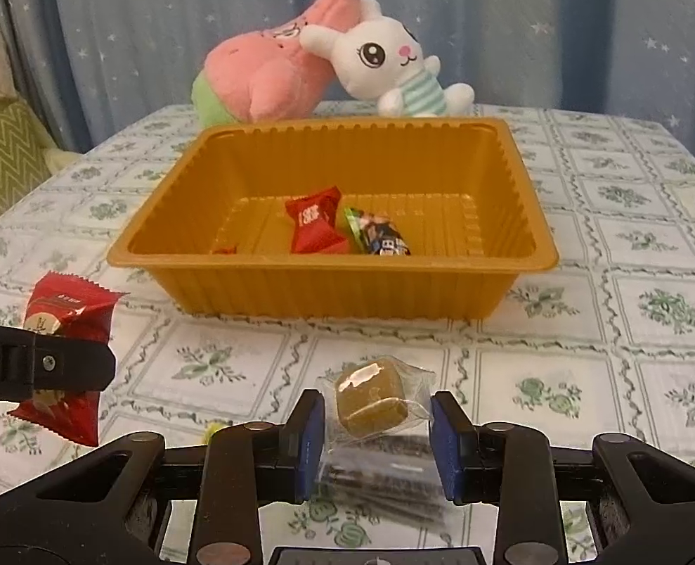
less depth (the spot at (x=671, y=318) vs the spot at (x=433, y=130)) ... the spot at (x=671, y=318)
less depth (the spot at (x=181, y=328) vs the spot at (x=144, y=33)) ... the spot at (x=181, y=328)
less depth (the spot at (x=362, y=77) vs the spot at (x=273, y=349)) ... the spot at (x=273, y=349)
depth reading for the spot at (x=410, y=185) ... 18 inches
